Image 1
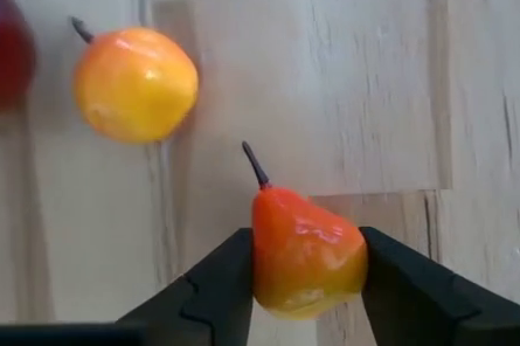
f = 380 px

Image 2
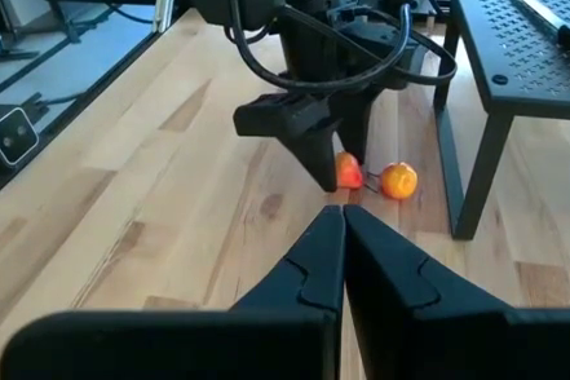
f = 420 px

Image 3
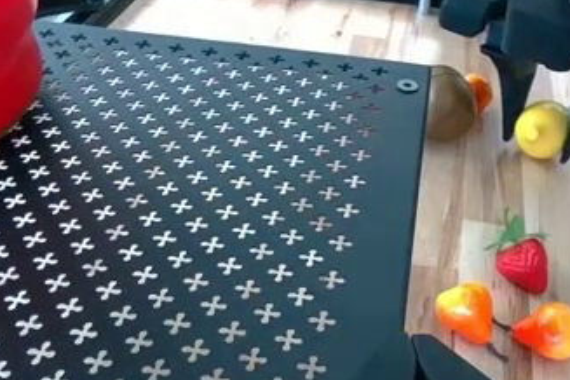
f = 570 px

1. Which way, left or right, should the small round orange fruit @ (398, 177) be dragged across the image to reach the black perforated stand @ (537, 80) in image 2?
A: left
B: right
B
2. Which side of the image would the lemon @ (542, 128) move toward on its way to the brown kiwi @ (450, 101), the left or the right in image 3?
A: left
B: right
A
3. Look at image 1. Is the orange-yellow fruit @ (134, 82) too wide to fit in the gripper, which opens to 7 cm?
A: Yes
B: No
B
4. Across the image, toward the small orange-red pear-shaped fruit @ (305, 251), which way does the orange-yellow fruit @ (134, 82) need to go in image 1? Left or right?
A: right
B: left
A
